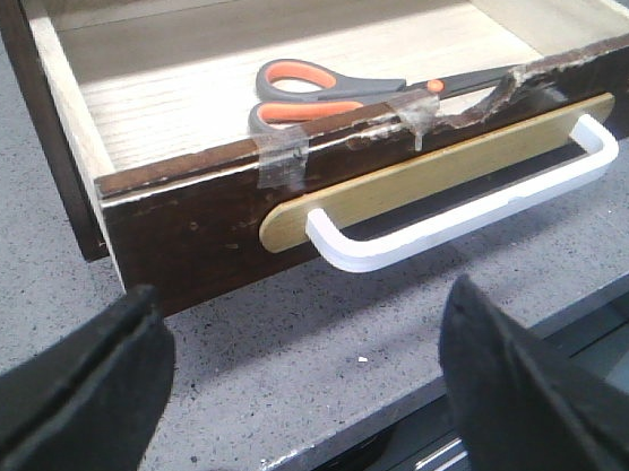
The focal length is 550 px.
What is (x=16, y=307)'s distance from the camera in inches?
14.36

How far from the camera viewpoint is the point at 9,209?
0.421 meters

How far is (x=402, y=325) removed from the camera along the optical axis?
371 millimetres

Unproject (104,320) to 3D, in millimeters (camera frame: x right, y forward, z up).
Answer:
(-34, 91, -14)

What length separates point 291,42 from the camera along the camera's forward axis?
1.230ft

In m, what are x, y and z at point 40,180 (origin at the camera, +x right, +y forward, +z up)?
(-0.220, 0.444, 0.045)

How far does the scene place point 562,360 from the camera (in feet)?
0.277

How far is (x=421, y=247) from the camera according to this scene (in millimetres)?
233

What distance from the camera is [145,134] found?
1.007 ft

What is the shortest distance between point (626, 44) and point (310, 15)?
0.714 feet

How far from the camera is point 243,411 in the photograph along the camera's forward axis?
32.8cm

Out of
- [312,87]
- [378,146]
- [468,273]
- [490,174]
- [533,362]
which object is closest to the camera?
[533,362]

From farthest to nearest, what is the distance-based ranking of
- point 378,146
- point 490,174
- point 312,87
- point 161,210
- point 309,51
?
point 309,51 → point 312,87 → point 490,174 → point 378,146 → point 161,210

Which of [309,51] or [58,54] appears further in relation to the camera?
[309,51]

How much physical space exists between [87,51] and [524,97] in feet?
0.873

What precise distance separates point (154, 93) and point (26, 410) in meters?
0.288

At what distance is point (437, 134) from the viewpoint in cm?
23.7

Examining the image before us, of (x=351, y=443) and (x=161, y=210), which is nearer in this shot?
(x=161, y=210)

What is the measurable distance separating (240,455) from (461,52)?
292 mm

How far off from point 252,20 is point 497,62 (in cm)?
17.2

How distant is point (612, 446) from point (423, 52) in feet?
1.134

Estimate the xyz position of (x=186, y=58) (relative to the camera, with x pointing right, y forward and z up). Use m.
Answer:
(-0.084, 0.355, 0.116)

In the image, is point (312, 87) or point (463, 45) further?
point (463, 45)
